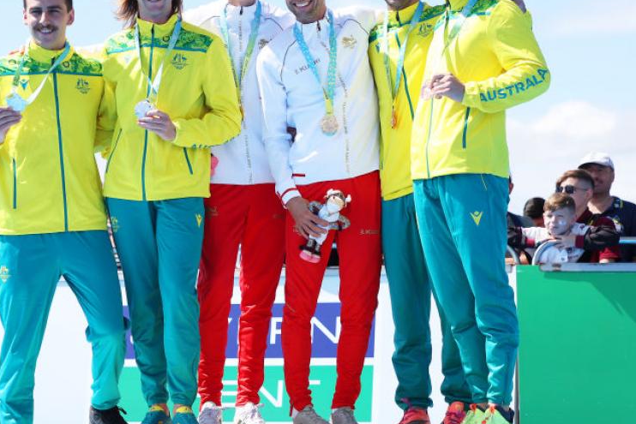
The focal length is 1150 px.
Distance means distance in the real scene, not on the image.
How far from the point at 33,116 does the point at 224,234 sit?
1046 mm

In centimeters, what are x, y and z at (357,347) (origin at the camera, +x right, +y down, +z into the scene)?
(18, 64, 542)

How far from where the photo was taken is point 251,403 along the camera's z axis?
5.38 m

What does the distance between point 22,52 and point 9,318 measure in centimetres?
126

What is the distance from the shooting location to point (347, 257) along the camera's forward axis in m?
5.40

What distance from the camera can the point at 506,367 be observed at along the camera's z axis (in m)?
5.02

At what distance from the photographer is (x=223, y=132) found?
17.2ft

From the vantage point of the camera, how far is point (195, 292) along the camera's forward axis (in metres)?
5.26

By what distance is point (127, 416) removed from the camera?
6998mm

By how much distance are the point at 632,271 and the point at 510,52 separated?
2252mm

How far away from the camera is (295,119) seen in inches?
213

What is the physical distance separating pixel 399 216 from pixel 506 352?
80cm

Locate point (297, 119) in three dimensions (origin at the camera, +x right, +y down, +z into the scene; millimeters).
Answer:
(-99, -435, 5408)

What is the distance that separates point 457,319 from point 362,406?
1859 millimetres

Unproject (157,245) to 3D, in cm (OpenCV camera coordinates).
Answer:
(-74, 15, 526)

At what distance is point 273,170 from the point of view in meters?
5.35

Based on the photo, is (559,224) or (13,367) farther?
(559,224)

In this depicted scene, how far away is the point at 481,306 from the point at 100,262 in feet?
5.74

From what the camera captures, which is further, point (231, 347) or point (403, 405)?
point (231, 347)

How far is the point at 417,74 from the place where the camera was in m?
5.40

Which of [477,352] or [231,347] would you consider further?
[231,347]
